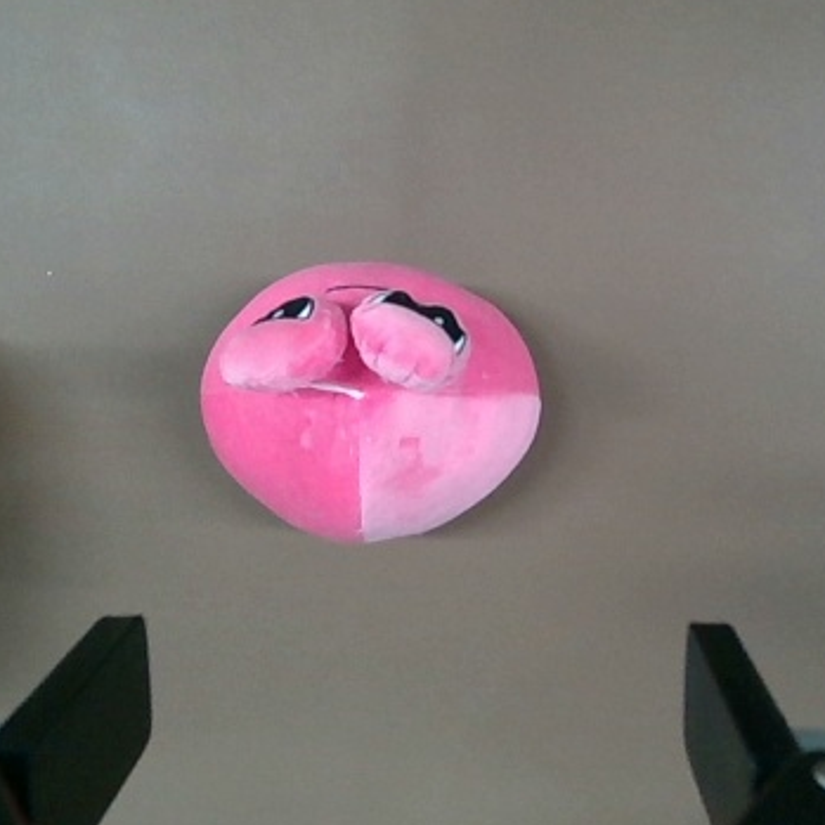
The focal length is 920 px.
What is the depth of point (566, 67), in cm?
57.2
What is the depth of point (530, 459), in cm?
58.7
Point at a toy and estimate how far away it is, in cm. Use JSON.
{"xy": [369, 393], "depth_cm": 44.2}
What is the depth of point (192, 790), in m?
0.60
